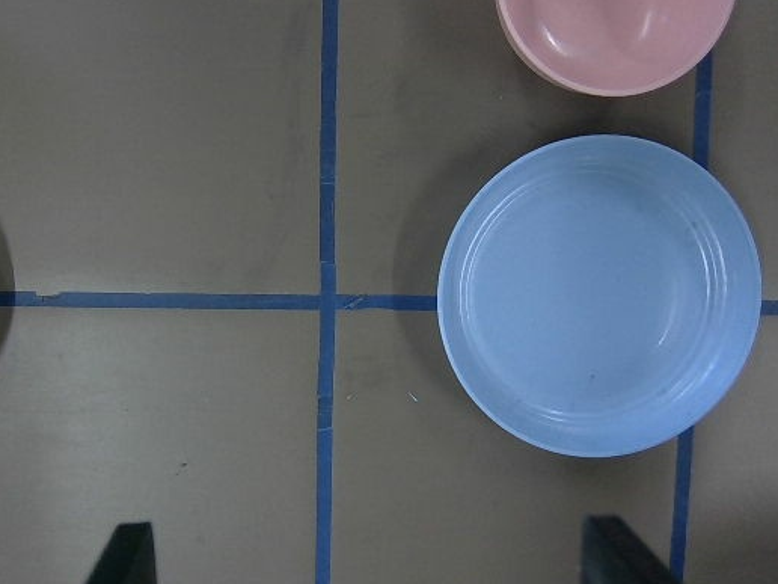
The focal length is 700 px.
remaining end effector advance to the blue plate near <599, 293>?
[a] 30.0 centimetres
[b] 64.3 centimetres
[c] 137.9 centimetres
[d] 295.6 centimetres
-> a
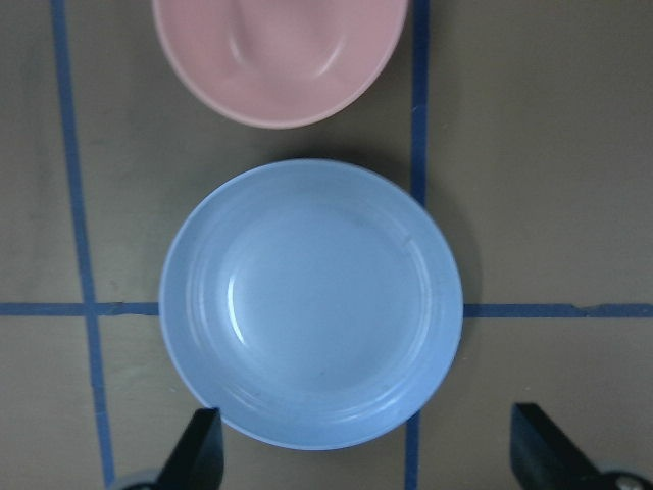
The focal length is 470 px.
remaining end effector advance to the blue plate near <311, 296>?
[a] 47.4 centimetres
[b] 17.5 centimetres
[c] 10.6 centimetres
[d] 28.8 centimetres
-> b
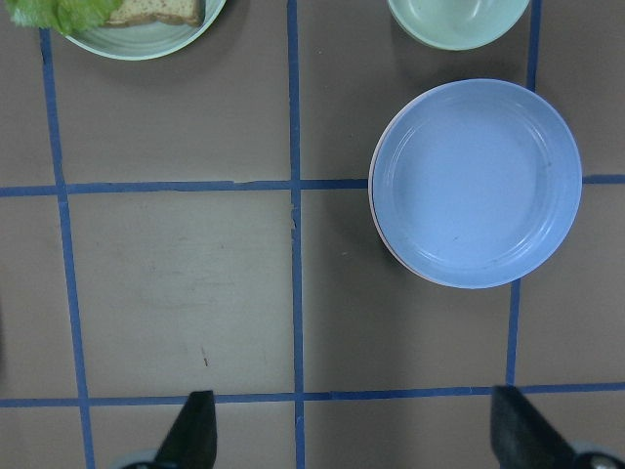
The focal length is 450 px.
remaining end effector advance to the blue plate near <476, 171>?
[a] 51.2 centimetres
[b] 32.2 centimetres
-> b
